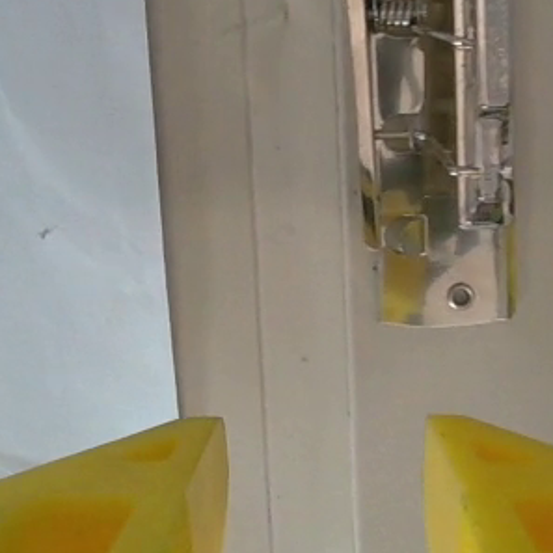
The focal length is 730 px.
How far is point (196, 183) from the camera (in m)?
0.161
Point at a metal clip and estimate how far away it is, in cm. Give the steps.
Position in the image: (445, 90)
Edges: (349, 32), (511, 28)
Apparent size = sqrt((511 - 349)^2 + (32 - 28)^2) = 162 px
Physical size: about 3.5 cm
Depth = focal length * physical size / apparent size = 730 * 3.5 / 162 = 15.8 cm
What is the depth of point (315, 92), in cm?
15.9
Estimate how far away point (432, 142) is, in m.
0.159
